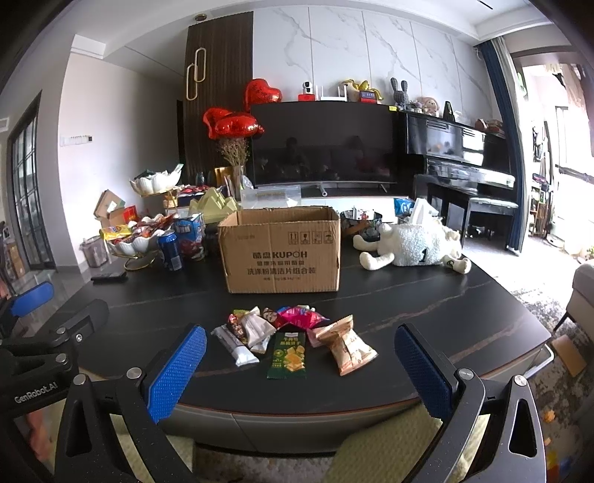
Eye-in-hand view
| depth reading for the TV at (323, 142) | 1.705 meters |
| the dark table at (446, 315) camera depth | 0.368 meters |
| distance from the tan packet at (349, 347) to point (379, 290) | 0.207 meters |
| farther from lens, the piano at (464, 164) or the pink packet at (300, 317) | the piano |
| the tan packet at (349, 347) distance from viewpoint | 0.294 meters |
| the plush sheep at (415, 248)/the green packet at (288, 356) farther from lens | the plush sheep |
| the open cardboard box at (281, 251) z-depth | 0.422 meters |
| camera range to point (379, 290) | 0.467 meters |
